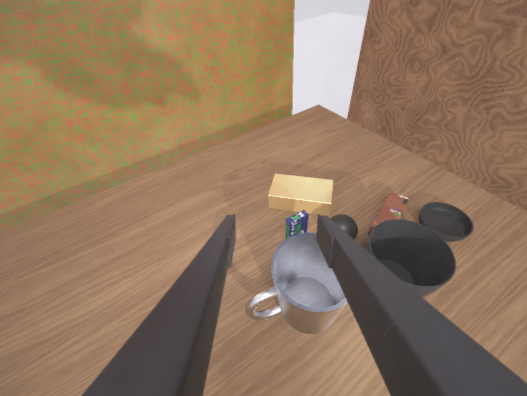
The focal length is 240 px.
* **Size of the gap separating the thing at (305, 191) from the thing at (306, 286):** 10.4 centimeters
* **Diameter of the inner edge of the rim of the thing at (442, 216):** 6.0 centimeters
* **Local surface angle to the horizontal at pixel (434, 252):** 84°
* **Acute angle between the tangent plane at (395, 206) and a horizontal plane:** 0°
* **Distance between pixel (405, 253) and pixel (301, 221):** 13.7 centimeters
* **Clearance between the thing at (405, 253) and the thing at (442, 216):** 6.3 centimeters
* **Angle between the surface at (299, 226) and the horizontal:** 90°
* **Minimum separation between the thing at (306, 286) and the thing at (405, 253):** 3.0 centimeters
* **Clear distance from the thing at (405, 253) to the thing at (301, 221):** 7.7 centimeters
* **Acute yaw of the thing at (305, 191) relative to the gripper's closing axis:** 14°
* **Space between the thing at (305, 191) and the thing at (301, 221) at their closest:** 4.0 centimeters
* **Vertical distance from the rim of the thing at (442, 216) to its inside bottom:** 1.2 centimeters
